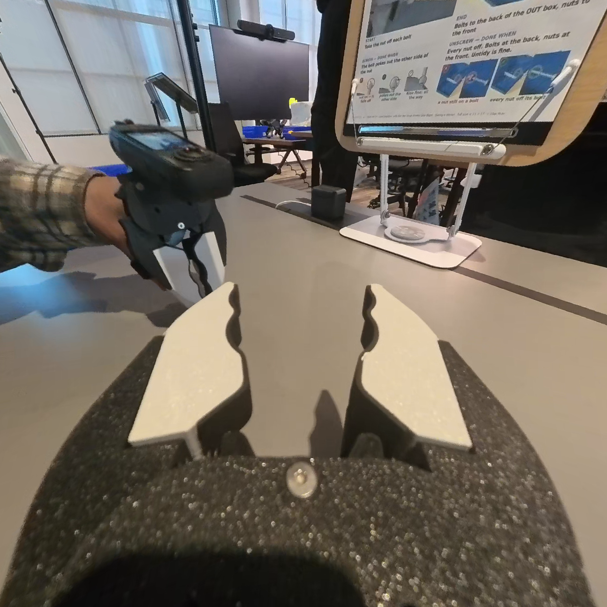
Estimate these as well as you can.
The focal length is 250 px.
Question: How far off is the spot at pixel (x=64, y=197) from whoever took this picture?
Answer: 23.3 centimeters.

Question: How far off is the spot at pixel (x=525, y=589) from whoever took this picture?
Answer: 3.8 centimeters.

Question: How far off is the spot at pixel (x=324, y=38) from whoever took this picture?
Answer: 119.6 centimeters.

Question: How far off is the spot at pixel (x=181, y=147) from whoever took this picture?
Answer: 17.5 centimeters.

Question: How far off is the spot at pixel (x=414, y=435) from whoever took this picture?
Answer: 6.1 centimeters.

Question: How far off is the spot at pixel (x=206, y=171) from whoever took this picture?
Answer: 16.7 centimeters.

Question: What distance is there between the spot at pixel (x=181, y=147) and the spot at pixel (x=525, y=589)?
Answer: 23.4 centimeters.

